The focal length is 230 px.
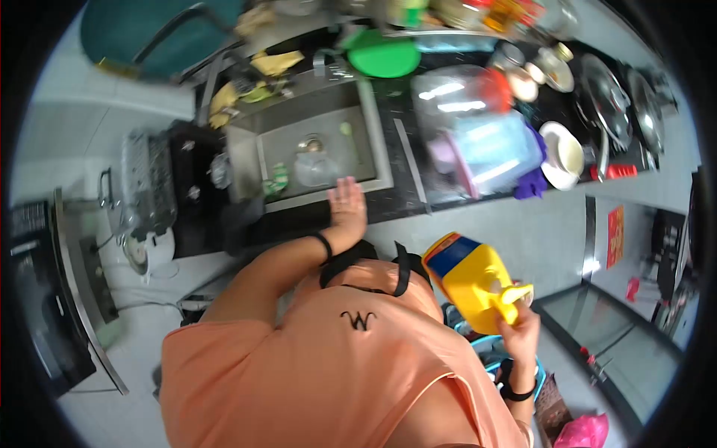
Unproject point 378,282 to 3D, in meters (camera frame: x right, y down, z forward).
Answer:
(0.042, 0.115, 0.439)

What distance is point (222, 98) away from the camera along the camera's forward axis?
593 mm

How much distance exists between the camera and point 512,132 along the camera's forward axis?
0.458 metres

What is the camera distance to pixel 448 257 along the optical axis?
18.20 inches

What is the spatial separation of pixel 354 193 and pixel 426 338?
1.385ft

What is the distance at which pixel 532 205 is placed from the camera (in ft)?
4.073

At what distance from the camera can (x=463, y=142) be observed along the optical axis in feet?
1.631

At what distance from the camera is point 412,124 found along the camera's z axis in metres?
0.559

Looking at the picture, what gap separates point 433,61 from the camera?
0.488 m

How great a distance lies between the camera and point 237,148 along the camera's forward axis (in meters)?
0.675

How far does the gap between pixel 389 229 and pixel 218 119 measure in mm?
1197

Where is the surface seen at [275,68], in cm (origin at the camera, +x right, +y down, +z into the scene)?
(-21.8, -41.7, 47.8)

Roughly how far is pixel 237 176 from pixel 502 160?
0.799m

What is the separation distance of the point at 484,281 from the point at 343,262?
28.5 cm

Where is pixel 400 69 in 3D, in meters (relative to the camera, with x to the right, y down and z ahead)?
(0.105, -0.379, 0.459)

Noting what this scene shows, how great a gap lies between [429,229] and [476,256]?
3.236 ft

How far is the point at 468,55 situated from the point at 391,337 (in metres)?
0.759

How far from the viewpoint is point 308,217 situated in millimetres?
635
